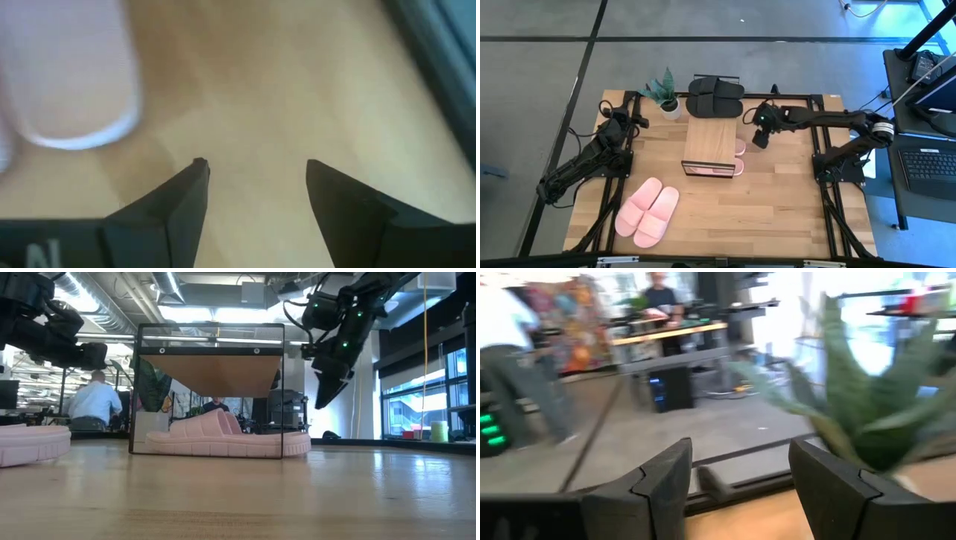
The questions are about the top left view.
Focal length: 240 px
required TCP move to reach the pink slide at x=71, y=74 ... Left 133 mm, up 34 mm, forward 86 mm.
